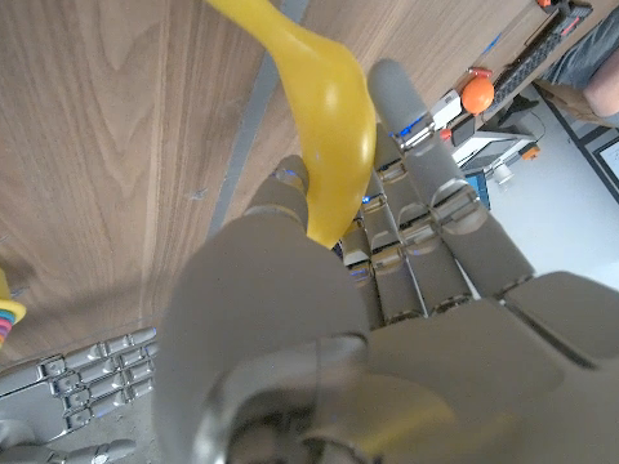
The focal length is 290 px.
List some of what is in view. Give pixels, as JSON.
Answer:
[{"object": "banana", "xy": [312, 117]}]

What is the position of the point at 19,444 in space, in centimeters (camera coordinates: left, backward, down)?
(32.1, -34.5, 21.9)

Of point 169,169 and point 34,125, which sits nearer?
point 34,125

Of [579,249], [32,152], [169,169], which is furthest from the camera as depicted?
[579,249]

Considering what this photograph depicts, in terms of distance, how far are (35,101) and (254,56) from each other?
0.447 feet

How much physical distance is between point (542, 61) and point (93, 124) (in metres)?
1.045

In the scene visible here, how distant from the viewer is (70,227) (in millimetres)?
301

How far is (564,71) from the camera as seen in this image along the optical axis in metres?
0.975

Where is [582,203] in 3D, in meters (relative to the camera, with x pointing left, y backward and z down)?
(-1.635, -1.561, -0.160)

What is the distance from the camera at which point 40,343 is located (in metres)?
0.503

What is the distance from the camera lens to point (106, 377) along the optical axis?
0.399 metres

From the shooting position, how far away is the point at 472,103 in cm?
70.3

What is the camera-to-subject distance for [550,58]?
2.591 ft

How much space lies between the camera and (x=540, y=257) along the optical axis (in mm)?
1767

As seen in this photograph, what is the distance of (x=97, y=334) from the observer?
1.917ft

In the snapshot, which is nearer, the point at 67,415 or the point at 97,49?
the point at 97,49

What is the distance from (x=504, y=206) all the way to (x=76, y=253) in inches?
89.38

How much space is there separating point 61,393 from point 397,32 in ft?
1.724
